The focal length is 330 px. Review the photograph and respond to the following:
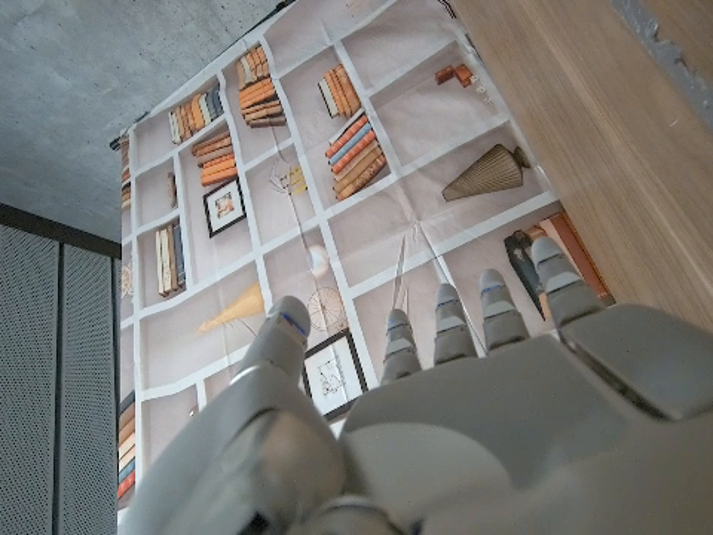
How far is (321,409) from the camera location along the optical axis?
1.605 feet

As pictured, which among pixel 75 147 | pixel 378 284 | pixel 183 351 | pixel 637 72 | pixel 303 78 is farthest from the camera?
pixel 75 147

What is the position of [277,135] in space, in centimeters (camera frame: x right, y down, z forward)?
(-16.4, -25.3, 71.4)

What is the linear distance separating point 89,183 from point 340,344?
1.293 meters

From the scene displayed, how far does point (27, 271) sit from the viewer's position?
125.3 cm

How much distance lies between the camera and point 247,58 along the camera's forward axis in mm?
844

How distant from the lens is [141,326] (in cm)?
69.9

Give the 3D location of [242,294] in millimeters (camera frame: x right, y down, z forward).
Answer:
(-204, 47, 616)

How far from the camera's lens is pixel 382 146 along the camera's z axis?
596mm

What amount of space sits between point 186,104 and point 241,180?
337 mm

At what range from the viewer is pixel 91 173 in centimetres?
125.6

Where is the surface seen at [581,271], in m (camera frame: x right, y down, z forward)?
(0.301, 0.005, 0.422)

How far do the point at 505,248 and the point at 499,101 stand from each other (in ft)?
0.774

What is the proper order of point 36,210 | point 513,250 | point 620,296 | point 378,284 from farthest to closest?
point 36,210 > point 378,284 > point 513,250 > point 620,296

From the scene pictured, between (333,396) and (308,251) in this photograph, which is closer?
(333,396)

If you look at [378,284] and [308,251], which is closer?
[378,284]

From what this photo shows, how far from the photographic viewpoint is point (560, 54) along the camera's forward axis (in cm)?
33.1

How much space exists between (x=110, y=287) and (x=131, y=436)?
1115mm

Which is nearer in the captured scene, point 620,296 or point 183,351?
point 620,296

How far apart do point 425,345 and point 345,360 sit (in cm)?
12.4

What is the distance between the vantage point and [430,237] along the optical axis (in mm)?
508

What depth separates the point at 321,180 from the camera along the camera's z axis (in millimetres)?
627

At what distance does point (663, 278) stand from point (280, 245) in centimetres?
53.9
